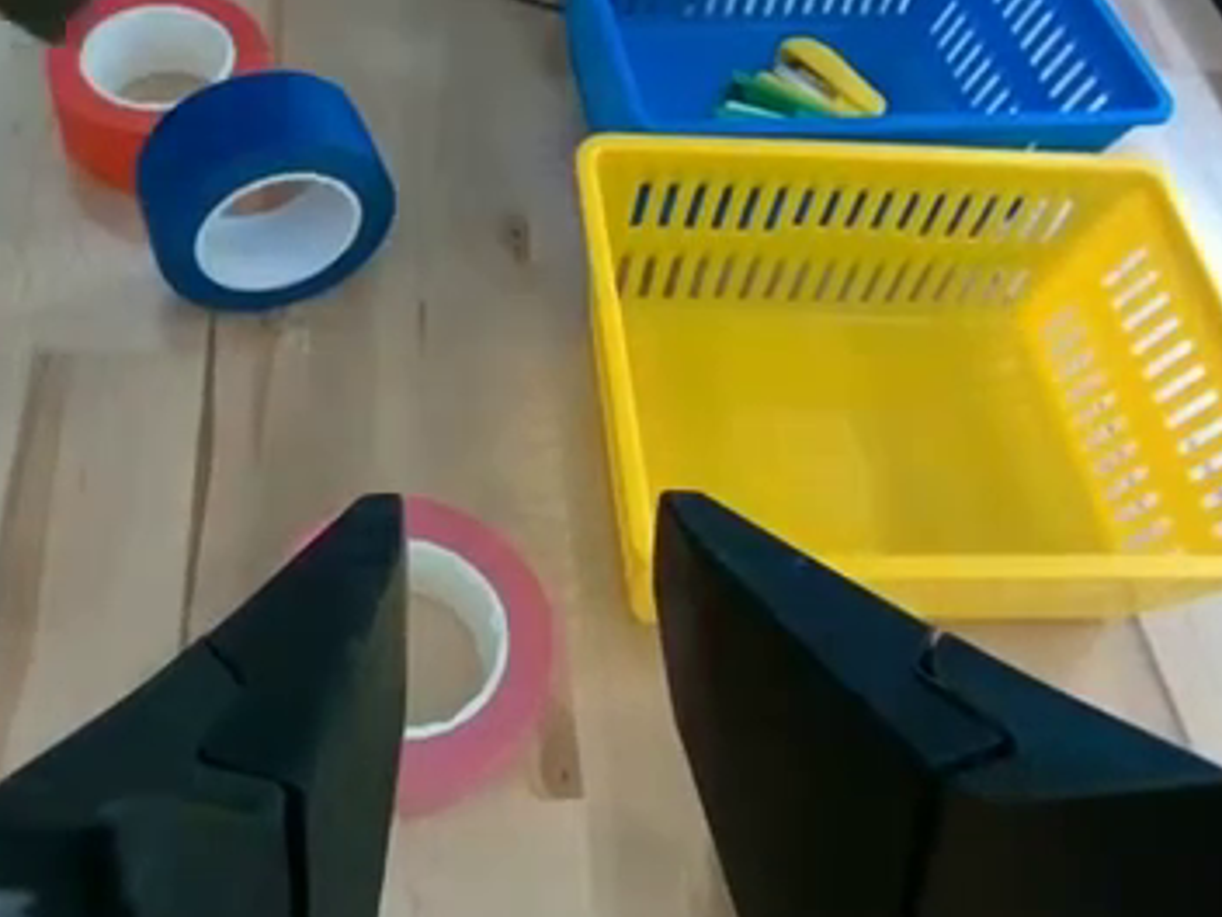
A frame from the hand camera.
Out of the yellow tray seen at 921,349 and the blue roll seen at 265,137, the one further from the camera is the yellow tray.
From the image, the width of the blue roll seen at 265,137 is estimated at 5.8 centimetres.
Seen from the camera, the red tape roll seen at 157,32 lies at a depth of 32.8 centimetres.
